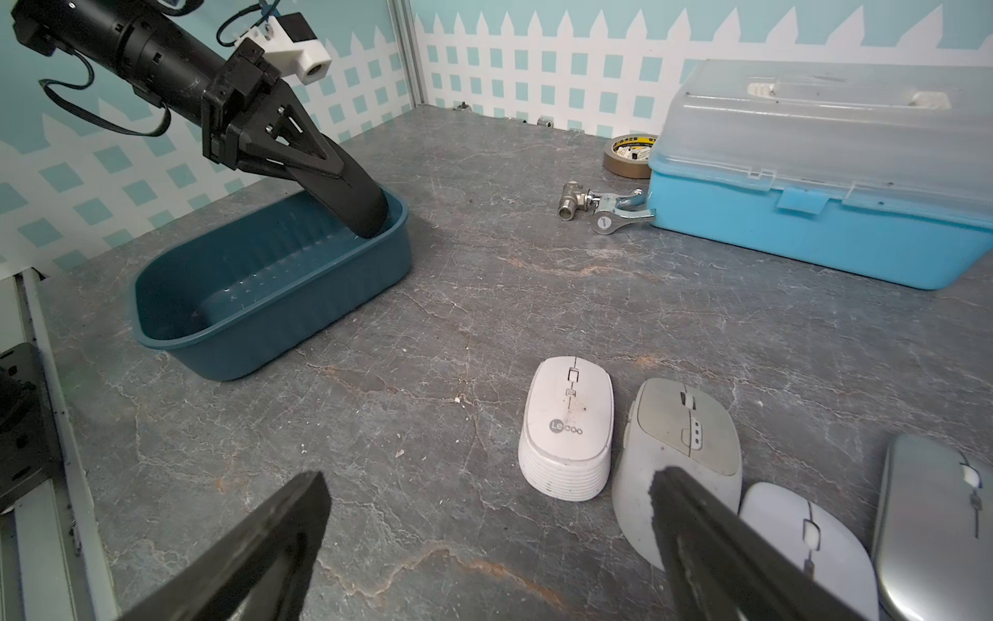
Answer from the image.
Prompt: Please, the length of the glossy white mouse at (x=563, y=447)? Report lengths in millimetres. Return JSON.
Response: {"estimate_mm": 96}

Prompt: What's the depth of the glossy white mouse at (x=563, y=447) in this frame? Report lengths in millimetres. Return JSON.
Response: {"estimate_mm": 213}

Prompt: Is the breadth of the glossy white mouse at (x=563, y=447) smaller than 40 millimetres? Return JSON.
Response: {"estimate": false}

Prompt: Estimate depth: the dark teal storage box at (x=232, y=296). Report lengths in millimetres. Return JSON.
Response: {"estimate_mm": 395}

